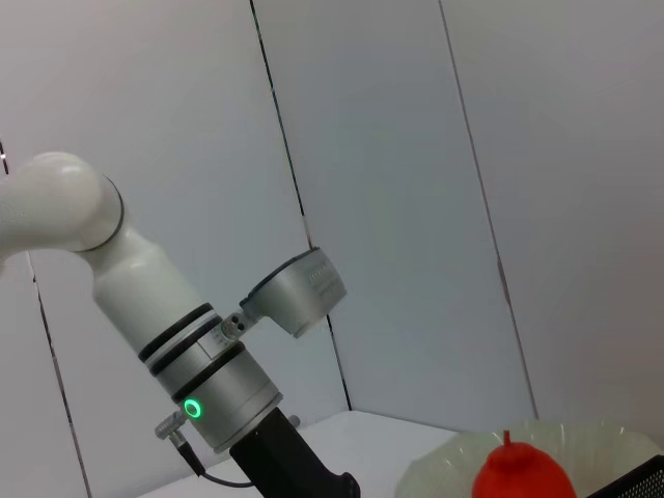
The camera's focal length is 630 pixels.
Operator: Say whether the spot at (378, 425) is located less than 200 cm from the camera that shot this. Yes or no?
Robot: Yes
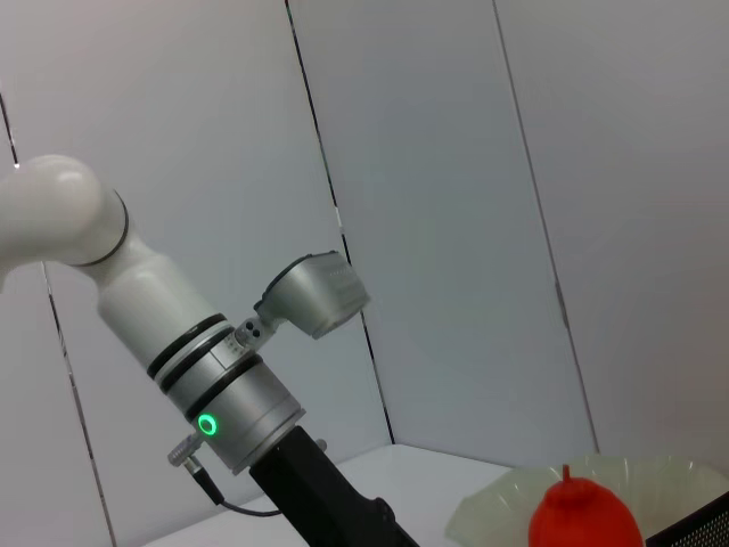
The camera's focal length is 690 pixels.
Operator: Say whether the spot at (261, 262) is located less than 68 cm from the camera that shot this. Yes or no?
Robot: No
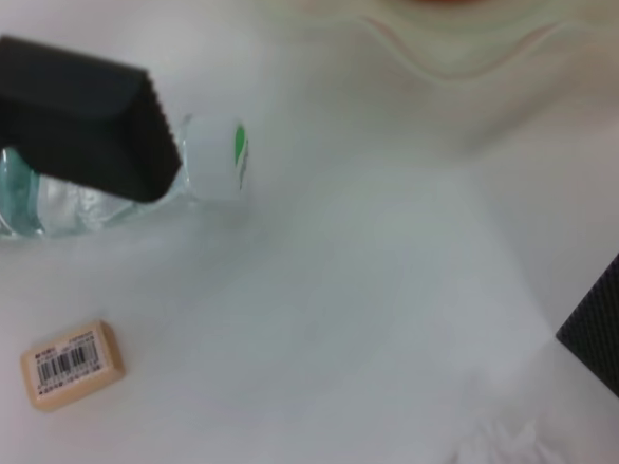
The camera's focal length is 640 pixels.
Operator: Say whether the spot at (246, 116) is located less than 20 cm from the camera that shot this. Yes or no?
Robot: No
